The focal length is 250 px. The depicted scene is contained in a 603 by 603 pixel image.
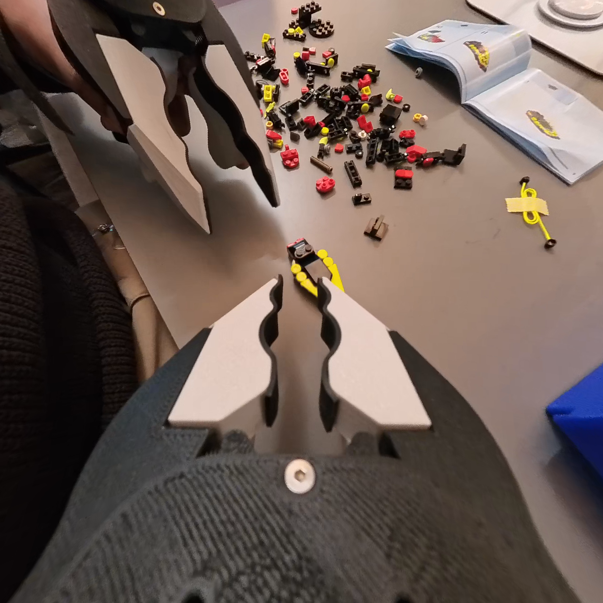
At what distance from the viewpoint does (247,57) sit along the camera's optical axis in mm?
300

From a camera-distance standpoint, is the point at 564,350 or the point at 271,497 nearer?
the point at 271,497

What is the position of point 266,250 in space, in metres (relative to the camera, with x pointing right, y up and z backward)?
(-0.029, 0.043, -0.214)

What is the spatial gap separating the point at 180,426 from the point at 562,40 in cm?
53.8

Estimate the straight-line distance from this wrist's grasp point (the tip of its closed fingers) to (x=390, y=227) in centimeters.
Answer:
11.4

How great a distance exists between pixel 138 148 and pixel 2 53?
0.118 meters

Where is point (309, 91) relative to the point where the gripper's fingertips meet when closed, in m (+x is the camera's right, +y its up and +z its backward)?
(0.009, 0.211, -0.120)

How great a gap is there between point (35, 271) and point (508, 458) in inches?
12.20

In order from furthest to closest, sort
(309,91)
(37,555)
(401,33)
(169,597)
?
(401,33)
(309,91)
(37,555)
(169,597)

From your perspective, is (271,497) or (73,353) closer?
(271,497)

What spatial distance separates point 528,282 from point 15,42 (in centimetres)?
39.5

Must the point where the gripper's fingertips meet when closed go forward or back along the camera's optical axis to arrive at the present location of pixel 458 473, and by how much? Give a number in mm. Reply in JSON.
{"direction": "back", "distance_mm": 99}

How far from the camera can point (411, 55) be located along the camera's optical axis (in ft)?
0.945

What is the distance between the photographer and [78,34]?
0.119 metres

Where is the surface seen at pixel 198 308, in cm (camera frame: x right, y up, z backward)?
(-8.0, -0.5, -19.7)

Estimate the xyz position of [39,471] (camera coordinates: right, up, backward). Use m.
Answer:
(-0.137, -0.089, -0.133)

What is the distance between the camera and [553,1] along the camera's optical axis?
31.5cm

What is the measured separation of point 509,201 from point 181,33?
0.908ft

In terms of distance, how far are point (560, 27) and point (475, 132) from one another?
0.730ft

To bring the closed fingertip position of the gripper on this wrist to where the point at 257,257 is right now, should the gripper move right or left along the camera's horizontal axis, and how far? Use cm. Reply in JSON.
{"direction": "left", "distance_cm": 3.7}

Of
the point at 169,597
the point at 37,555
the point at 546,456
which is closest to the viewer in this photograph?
the point at 169,597

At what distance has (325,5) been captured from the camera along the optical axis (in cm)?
34.2

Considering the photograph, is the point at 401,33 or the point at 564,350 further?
the point at 401,33

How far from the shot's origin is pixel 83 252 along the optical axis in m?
0.207

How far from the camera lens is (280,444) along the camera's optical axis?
0.164 m

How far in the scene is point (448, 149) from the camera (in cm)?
25.0

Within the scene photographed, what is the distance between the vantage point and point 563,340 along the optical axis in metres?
0.184
